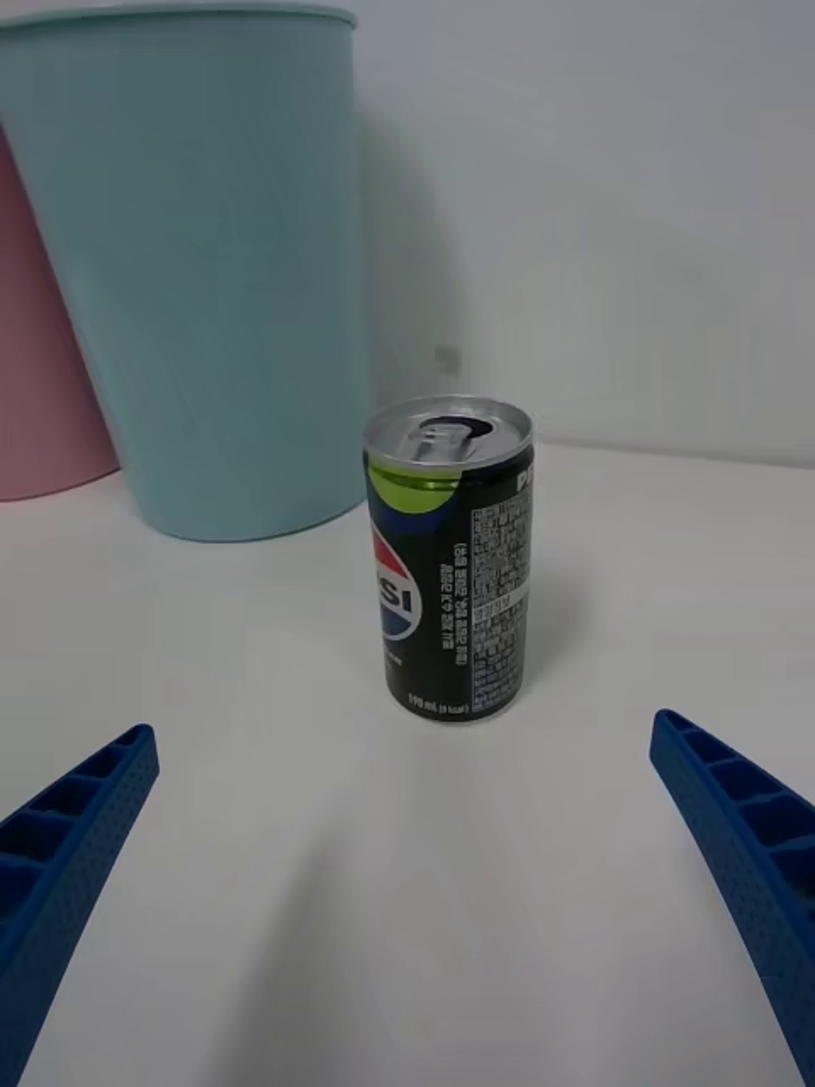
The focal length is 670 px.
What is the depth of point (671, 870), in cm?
18.7
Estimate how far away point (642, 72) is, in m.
0.317
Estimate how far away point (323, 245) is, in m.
0.296
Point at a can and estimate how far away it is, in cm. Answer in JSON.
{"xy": [449, 561], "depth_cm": 19.8}
